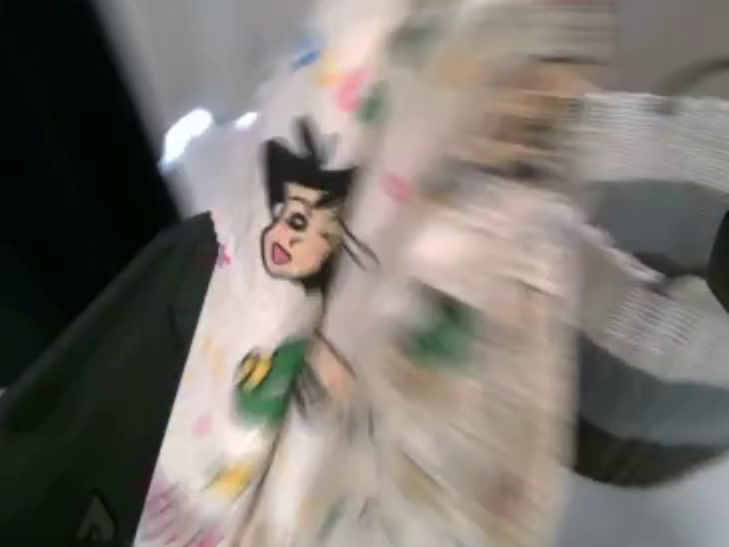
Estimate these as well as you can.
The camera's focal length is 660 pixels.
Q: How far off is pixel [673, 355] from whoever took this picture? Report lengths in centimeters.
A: The camera is 63.3 centimeters from pixel [673, 355].
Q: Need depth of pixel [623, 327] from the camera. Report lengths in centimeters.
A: Pixel [623, 327] sits about 64.3 centimeters away.
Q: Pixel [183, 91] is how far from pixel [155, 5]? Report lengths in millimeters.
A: Estimated: 195 millimeters.
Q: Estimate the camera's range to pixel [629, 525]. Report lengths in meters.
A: About 0.886 meters.
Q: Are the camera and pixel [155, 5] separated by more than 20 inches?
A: yes
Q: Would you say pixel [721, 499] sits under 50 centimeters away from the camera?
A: no
